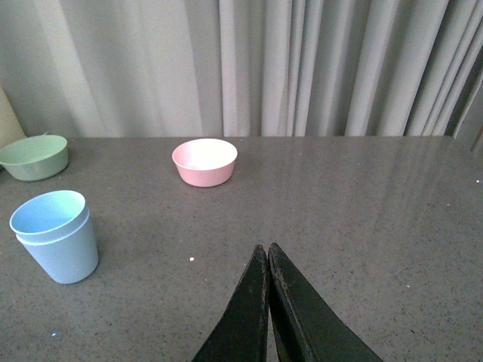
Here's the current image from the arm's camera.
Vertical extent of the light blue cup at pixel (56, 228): 9.3 cm
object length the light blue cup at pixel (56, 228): 11.3 cm
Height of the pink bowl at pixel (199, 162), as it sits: 4.3 cm
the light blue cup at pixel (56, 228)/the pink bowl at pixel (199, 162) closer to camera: the light blue cup
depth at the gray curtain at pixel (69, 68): 62.9 cm
